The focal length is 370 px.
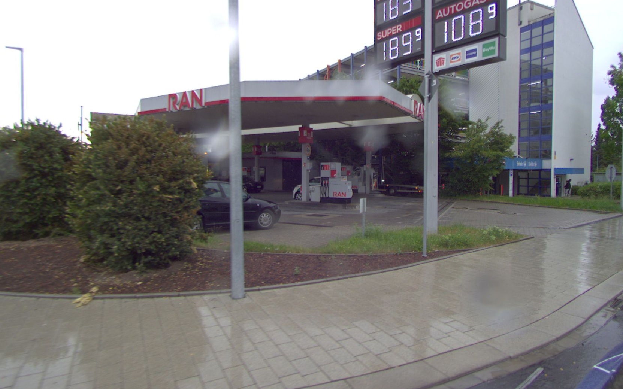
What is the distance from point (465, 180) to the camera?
26538mm

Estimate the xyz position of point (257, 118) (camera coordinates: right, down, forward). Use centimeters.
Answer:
(-309, -422, 2129)

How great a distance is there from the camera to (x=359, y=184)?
27558 millimetres

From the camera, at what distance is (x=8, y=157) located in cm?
710

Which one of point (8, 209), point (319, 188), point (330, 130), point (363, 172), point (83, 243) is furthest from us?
point (363, 172)

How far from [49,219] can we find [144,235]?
12.9ft

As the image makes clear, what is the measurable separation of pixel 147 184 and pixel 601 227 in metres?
13.4

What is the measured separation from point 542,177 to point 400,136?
18.4m

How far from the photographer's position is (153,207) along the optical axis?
17.2ft

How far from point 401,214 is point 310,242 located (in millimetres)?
7864

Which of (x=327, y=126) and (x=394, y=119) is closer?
(x=394, y=119)

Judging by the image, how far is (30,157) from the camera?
287 inches

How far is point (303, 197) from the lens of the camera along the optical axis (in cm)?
1993

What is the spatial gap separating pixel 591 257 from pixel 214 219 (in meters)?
8.23

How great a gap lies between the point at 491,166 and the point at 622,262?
18617 mm

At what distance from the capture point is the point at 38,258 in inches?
246

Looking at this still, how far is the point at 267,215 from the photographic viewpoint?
1108cm

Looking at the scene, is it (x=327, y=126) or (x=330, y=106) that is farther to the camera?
(x=327, y=126)

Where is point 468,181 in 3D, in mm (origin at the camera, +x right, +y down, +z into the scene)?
(11138, -872, 26580)

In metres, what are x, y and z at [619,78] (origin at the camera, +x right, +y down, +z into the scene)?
(31.61, -11.45, 38.26)

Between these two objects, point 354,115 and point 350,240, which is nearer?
point 350,240

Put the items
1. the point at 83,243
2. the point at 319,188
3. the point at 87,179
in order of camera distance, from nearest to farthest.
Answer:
1. the point at 83,243
2. the point at 87,179
3. the point at 319,188

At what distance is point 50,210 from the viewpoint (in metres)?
7.61
